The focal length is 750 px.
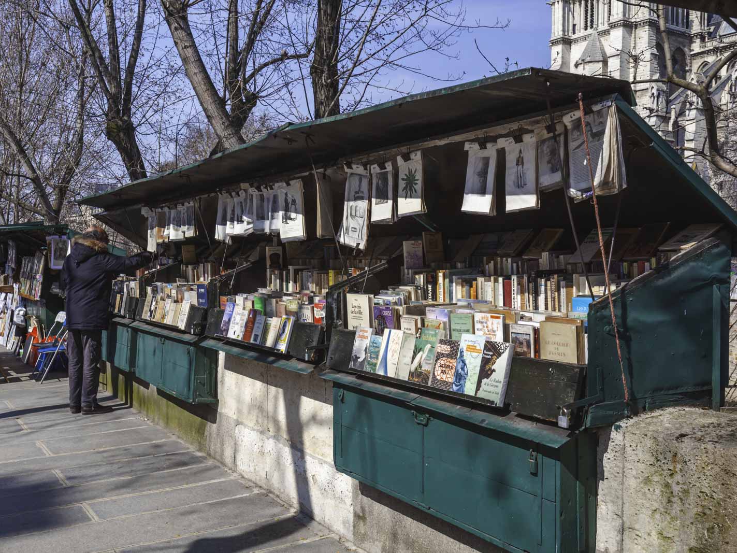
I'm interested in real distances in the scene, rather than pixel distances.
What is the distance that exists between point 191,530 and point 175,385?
196 cm

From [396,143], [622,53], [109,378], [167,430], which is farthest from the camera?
[109,378]

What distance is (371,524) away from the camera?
4.46 metres

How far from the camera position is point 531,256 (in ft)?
15.0

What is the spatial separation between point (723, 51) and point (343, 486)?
583 cm

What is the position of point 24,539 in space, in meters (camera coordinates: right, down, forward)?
(-2.21, 1.69, 4.77)

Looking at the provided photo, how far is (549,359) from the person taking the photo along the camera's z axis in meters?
3.20

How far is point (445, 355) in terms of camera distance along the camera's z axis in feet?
11.8

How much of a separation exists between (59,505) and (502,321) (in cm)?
374

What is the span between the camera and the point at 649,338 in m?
3.18

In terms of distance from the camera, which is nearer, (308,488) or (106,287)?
(308,488)

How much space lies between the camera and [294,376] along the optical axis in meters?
5.26

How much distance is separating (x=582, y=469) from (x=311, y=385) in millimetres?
2357

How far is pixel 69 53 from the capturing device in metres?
12.2

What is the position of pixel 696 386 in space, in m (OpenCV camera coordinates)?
(1.48, 0.50, 3.38)

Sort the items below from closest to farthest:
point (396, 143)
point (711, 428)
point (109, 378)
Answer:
point (711, 428), point (396, 143), point (109, 378)

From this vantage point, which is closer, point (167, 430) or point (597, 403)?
point (597, 403)

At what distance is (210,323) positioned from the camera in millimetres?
6188

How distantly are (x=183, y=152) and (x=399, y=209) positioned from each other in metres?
9.37

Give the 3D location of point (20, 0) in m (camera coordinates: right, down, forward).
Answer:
(-6.20, -4.91, 13.24)

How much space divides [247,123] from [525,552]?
511 inches

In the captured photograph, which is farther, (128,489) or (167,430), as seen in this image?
(167,430)

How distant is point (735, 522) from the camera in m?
2.47
